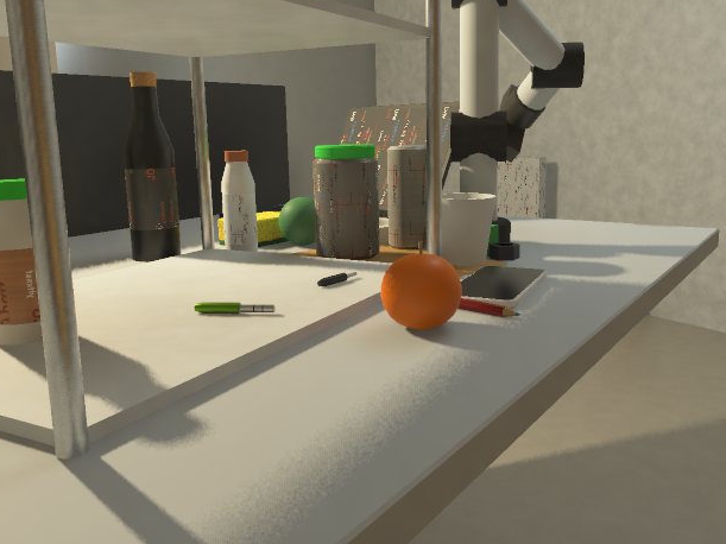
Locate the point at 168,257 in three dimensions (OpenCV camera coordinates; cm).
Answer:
(-24.4, -1.9, 88.4)

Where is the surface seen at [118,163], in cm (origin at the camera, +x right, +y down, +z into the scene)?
(-40.6, -18.1, 116.6)

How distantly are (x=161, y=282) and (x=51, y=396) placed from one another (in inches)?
14.54

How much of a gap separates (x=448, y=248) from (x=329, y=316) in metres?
0.269

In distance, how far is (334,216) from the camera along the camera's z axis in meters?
0.831

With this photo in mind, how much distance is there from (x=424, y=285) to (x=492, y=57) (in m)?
0.469

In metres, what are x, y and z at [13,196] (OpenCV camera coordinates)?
(-0.249, -0.054, 0.504)

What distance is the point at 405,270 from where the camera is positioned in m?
0.537

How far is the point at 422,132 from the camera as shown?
1.236m

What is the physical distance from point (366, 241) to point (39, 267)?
0.532m

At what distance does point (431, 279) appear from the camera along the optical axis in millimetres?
530

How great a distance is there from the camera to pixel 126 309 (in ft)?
1.991

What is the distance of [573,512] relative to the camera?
1626mm

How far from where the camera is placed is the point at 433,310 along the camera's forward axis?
1.745 feet

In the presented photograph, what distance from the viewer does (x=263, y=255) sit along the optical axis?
84.2 centimetres

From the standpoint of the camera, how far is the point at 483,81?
879mm
